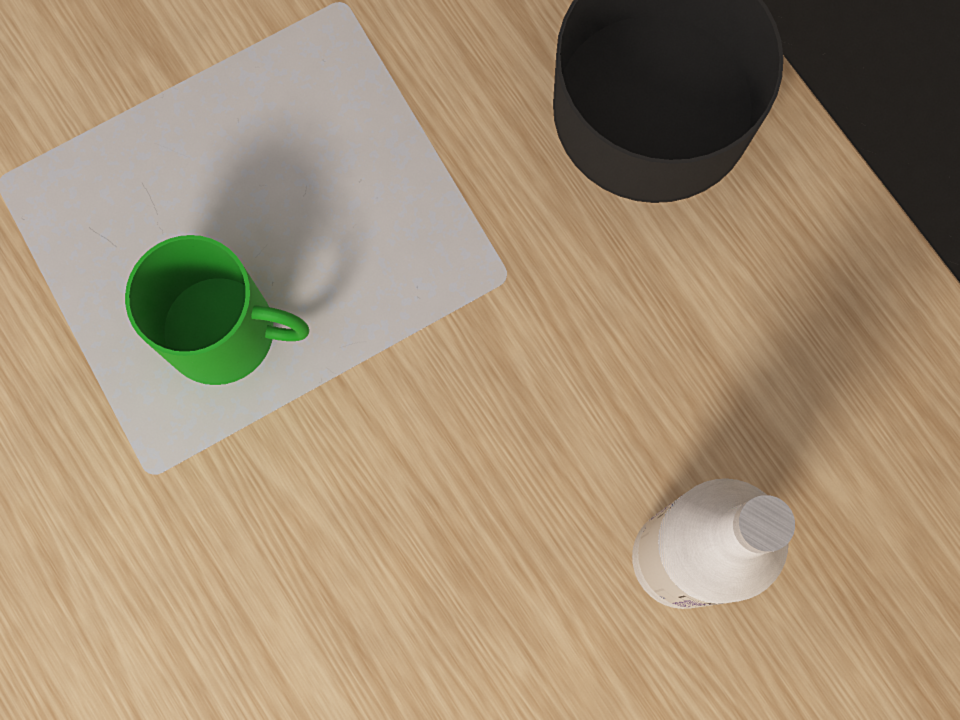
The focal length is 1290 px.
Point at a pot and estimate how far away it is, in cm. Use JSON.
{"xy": [663, 91], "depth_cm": 106.0}
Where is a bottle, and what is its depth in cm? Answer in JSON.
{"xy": [713, 545], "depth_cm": 75.6}
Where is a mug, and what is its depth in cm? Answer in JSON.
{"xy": [202, 309], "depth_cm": 102.1}
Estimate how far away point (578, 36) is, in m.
1.04
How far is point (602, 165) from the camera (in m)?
1.00
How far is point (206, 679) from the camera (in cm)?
96.6
